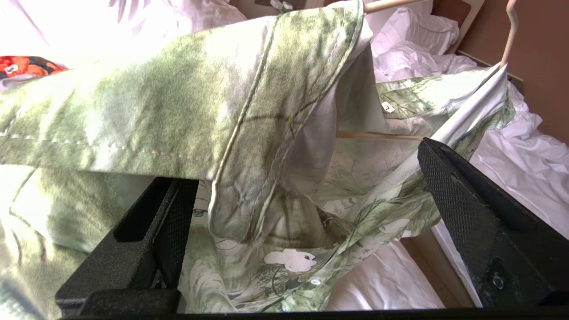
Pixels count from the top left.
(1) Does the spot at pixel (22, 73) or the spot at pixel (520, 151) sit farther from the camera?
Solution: The spot at pixel (520, 151).
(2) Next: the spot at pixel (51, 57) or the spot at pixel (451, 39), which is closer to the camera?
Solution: The spot at pixel (51, 57).
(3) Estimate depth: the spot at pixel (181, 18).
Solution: Approx. 0.794 meters.
